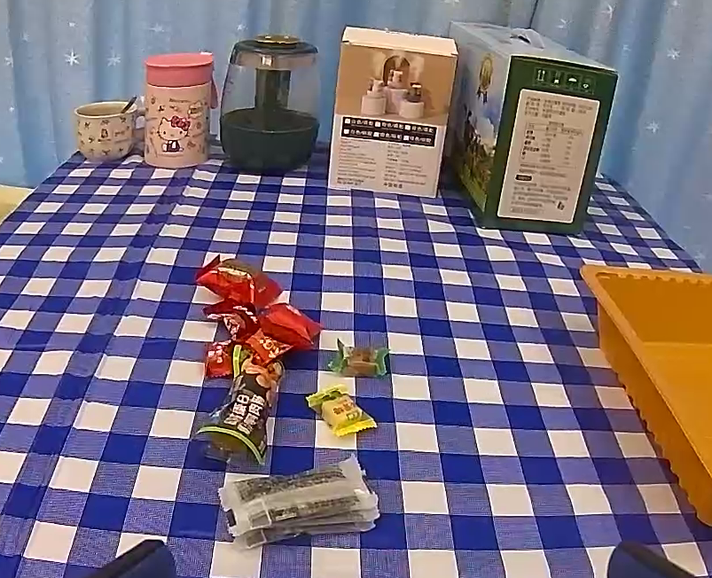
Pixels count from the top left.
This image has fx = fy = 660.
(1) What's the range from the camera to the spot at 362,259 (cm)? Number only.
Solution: 64.4
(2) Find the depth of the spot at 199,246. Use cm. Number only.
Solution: 63.6
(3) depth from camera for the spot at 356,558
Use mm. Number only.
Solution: 349
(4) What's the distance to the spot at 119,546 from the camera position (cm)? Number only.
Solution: 33.8
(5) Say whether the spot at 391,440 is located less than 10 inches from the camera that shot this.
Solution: no
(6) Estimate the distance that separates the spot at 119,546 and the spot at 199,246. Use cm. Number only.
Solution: 35.1
